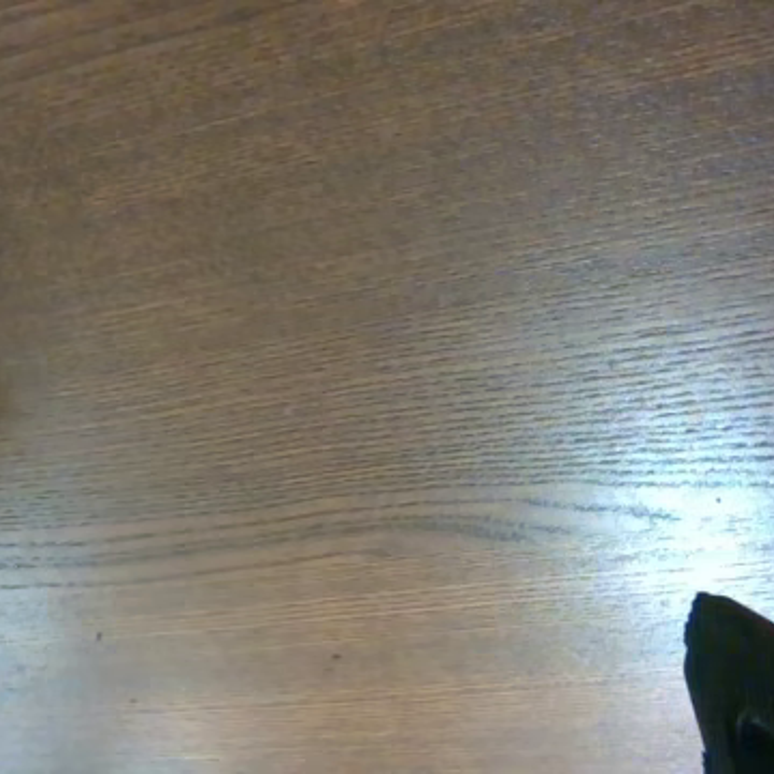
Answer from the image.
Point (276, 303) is zero millimetres above the tabletop.
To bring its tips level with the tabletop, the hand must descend one hundred twenty-one millimetres.
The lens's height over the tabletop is one hundred eighty-nine millimetres.
